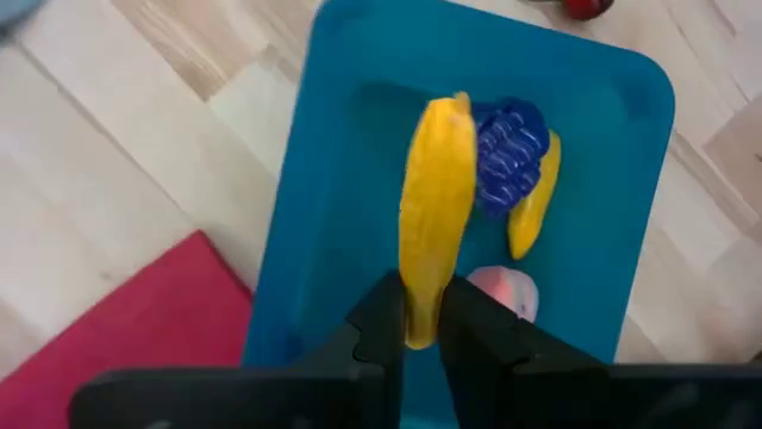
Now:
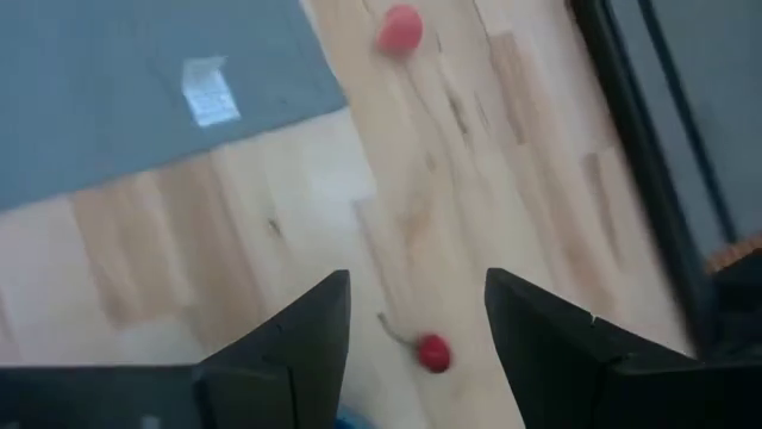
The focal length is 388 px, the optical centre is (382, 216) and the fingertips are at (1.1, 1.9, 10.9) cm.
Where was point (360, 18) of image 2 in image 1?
out of view
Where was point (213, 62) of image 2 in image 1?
out of view
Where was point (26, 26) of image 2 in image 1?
out of view
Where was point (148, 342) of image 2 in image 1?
[243, 103]
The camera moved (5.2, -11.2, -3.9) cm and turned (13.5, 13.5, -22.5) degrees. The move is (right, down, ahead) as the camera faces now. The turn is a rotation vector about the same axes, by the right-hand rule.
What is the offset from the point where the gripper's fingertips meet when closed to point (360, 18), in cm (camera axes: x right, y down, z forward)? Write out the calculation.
In image 1: out of view, so can't triangulate
Depth by eye ≈ 28.0 cm
Right of the camera = (x − centre x) × depth / focal length = (360 − 382) × 28.0 / 388 = -1.6 cm
Down from the camera = (y − centre y) × depth / focal length = (18 − 216) × 28.0 / 388 = -14.3 cm
From the fingertips = (right, down, depth) − fingertips = (-1.6, -14.3, 28.0) − (1.1, 1.9, 10.9) = (-2.7, -16.2, 17.1) cm
Would the fingertips close on that exact spot? no
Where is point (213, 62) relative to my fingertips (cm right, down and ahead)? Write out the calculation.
In image 1: out of view, so can't triangulate
Depth by eye ≈ 24.6 cm
Right of the camera ≈ -10.8 cm
Down from the camera ≈ -9.9 cm
From the fingertips = (right, down, depth) − fingertips = (-10.8, -9.9, 24.6) − (1.1, 1.9, 10.9) = (-11.9, -11.8, 13.7) cm
Would the fingertips close on that exact spot? no
